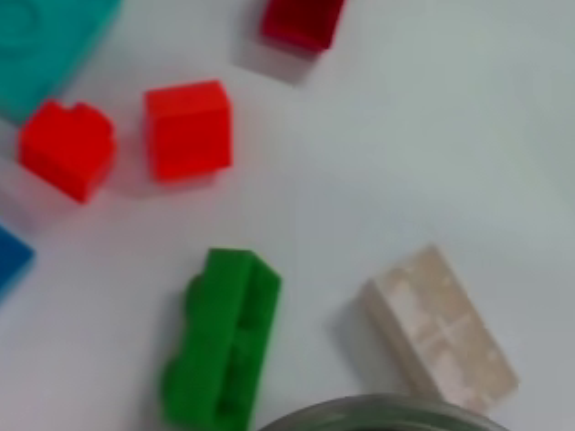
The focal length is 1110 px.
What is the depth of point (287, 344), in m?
0.218
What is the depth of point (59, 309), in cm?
21.1
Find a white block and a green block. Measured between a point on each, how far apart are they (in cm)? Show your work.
White block: pixel (440, 327), depth ≈ 21.6 cm
Green block: pixel (221, 340), depth ≈ 20.5 cm
Difference in the image plane ≈ 4.1 cm
Depth difference = 21.6 - 20.5 = 1.1 cm
Total distance = √(difference in the image plane² + depth difference²) = √(4.1² + 1.1²) = 4.2 cm
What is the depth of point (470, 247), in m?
0.235
